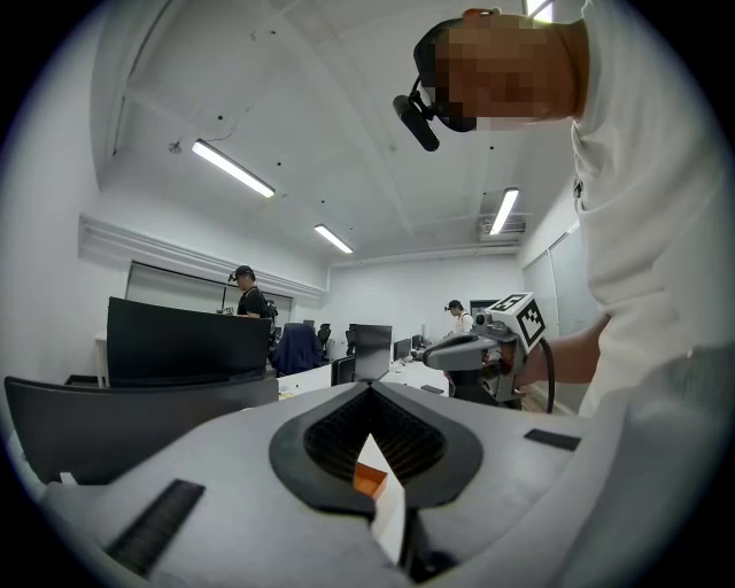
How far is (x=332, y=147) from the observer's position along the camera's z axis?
6.479 feet

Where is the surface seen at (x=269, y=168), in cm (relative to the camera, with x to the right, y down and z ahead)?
(-157.1, -199.9, 217.5)

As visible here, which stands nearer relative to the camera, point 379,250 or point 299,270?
point 299,270

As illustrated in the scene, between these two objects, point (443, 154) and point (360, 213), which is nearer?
point (443, 154)

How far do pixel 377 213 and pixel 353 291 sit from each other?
2125mm

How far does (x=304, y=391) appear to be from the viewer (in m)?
1.010

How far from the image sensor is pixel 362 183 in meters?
2.679

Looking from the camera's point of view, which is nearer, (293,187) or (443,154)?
(443,154)

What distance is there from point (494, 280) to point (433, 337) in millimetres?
1919

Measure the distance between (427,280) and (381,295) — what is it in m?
1.190

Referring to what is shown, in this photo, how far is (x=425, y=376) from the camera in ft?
4.895

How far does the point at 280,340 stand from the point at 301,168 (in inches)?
100.65

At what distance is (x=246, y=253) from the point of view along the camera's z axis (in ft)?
9.913

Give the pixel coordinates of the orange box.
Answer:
(368,479)

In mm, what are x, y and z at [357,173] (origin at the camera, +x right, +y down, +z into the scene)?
(-171, -1942, 2473)

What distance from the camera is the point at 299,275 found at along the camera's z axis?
4180 mm

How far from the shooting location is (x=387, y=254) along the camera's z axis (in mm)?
4470

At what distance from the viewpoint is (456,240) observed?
12.738 ft
